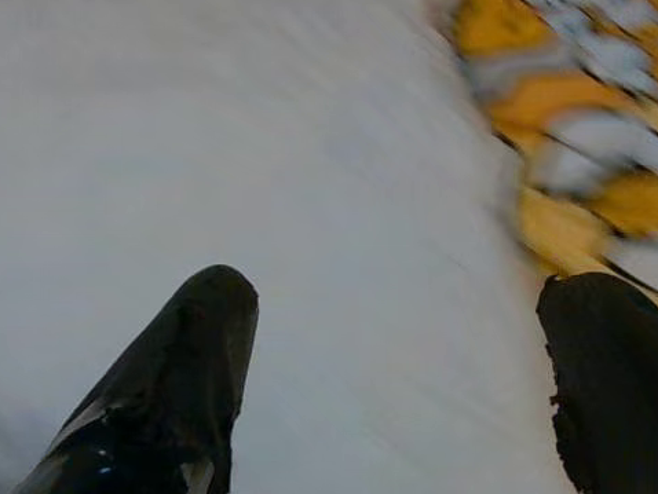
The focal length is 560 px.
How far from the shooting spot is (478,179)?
16.23 inches

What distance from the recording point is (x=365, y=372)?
0.30 metres

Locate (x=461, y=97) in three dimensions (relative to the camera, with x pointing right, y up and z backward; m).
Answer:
(0.121, 0.137, -0.499)

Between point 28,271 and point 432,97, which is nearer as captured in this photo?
point 28,271

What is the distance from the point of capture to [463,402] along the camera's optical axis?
0.938 ft

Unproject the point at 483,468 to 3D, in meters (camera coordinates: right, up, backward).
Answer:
(0.075, -0.108, -0.265)

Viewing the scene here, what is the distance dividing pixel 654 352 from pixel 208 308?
0.07m

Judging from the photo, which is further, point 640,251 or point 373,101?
point 373,101

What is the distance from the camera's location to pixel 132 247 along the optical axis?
13.83 inches

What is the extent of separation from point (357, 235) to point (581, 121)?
202 mm

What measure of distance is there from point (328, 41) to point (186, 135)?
20.9 cm

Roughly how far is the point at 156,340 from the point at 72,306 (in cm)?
27.6

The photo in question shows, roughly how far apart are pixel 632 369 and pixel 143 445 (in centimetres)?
6.2

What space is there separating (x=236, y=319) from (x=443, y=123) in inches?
15.94

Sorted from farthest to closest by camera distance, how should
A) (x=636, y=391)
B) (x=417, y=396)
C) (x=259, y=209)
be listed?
(x=259, y=209) > (x=417, y=396) > (x=636, y=391)

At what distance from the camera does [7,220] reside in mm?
361

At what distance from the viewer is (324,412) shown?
285 millimetres

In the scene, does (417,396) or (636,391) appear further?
(417,396)

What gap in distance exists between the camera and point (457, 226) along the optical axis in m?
0.37

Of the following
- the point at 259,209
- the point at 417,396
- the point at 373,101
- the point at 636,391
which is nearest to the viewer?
the point at 636,391

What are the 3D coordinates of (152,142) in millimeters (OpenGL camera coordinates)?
(-133, 79, -422)

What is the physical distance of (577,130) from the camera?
0.41 meters

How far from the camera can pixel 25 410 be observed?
11.60 inches
